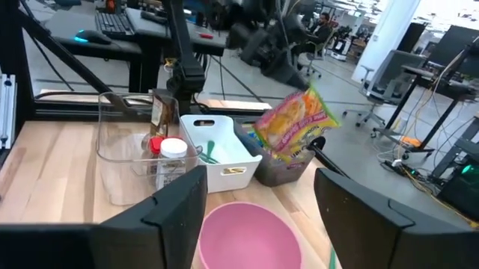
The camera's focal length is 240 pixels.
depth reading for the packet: 49 centimeters
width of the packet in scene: 10 centimeters
